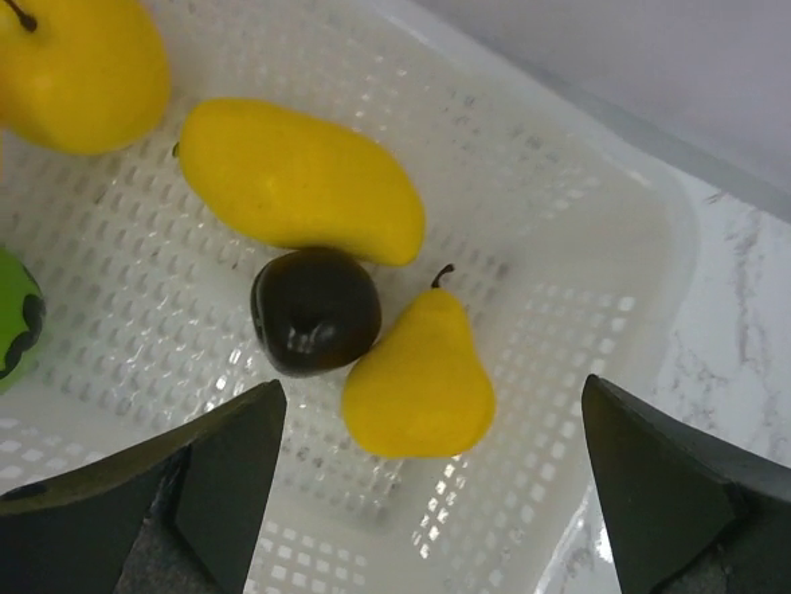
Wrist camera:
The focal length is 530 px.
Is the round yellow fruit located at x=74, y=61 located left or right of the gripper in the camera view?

left

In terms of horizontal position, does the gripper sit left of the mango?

no

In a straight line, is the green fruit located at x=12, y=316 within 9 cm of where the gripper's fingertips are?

no

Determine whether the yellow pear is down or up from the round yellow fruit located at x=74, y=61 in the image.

down

